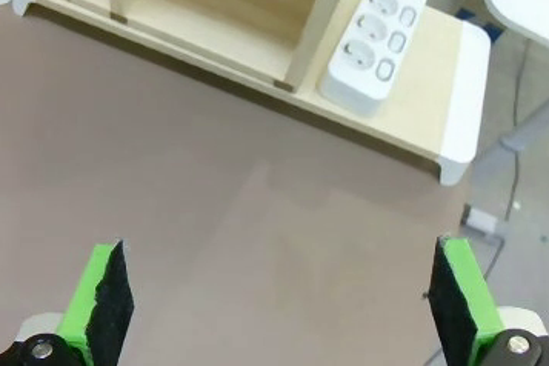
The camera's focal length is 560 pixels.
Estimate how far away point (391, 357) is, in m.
0.514
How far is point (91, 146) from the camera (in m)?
0.567
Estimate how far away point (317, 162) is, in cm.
60.4
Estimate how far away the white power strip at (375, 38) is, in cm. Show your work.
Physical span ≈ 6.9 cm
Edges: (349, 25), (405, 53)
Span in the image = sqrt((405 - 349)^2 + (53 - 25)^2) = 63 px
Depth = focal length * physical span / span in the image = 560 * 6.9 / 63 = 61.3 cm
